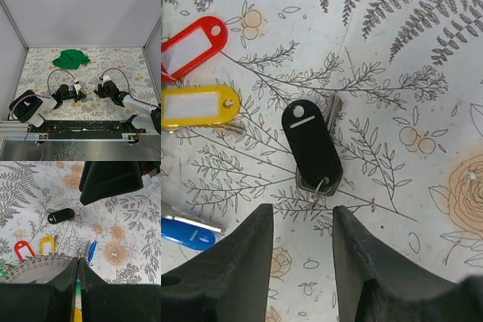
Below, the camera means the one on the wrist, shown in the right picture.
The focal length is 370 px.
- tool tip to the black key at column 312, row 142 along axis: 0.05 metres
